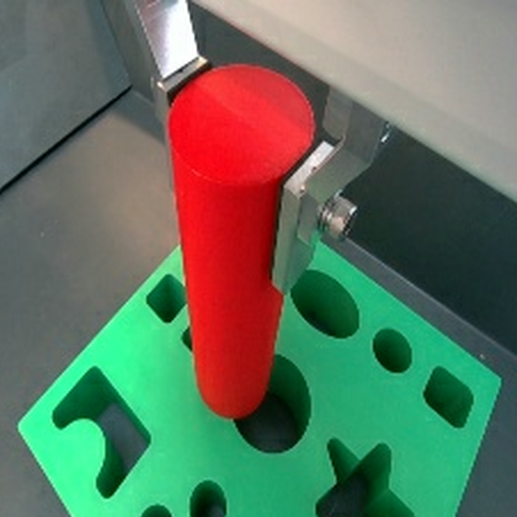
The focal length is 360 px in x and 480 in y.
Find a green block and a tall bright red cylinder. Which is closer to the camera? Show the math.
Green block: pixel (390, 415), depth ≈ 22.9 cm
Tall bright red cylinder: pixel (234, 133), depth ≈ 11.8 cm
Compare the depths: 11.8 < 22.9
Closer to the camera: tall bright red cylinder
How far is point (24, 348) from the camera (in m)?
0.313
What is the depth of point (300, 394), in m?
0.253
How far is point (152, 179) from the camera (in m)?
0.401
